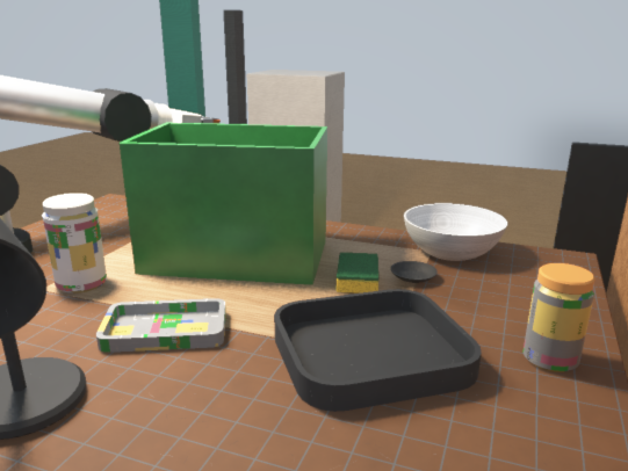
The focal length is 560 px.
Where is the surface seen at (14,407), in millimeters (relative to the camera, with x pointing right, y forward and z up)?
(-311, 575, -179)

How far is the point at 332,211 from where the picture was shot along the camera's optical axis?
2.707 metres

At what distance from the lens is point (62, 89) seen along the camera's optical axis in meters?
0.979

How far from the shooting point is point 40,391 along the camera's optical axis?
602 mm

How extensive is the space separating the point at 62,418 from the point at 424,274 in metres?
0.584

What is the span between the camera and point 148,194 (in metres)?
0.883

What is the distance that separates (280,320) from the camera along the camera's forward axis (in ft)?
2.368

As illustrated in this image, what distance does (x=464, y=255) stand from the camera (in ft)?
3.167

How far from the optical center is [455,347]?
2.346 feet

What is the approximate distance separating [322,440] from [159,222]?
0.480 meters

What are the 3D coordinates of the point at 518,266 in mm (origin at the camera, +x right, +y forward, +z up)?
(355, 982, -54)

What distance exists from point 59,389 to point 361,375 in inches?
13.33

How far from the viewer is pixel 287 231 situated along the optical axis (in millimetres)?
876

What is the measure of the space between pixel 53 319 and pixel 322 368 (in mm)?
397

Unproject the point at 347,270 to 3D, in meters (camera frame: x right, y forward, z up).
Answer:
(0.053, 0.884, -0.056)

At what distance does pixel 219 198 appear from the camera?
2.859 feet

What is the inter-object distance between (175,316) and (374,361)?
29.3 centimetres

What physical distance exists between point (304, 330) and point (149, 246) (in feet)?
1.046
